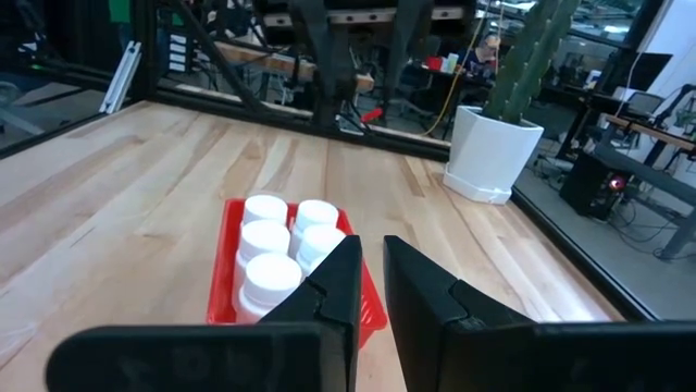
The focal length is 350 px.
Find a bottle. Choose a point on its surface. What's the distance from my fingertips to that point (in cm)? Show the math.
Where the fingertips would meet: at (379, 255), depth ~ 10.9 cm
Bottle: at (274, 273), depth ~ 22.8 cm
Ahead = object depth - fingertip depth = 22.8 - 10.9 = 11.9 cm
Right of the fingertips ~ -5.6 cm
Down from the fingertips ~ 3.2 cm
Total distance = sqrt(ahead**2 + right**2 + down**2) = sqrt(11.9**2 + (-5.6)**2 + 3.2**2) = 13.5 cm
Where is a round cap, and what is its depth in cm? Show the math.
Position in the image: (264, 239)
Opposite edges: (239, 242), (288, 233)
Apparent span = sqrt((288 - 239)**2 + (242 - 233)**2) = 50 px
True span ~ 3.7 cm
Distance from the camera = focal length * true span / apparent span = 350 * 3.7 / 50 = 25.9 cm
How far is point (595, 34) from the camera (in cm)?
352.0
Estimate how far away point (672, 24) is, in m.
3.33
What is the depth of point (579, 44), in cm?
355.3
